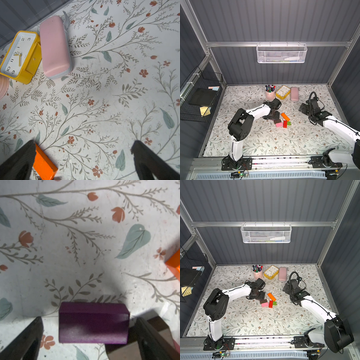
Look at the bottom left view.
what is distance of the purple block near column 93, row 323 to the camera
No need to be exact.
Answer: 9 cm
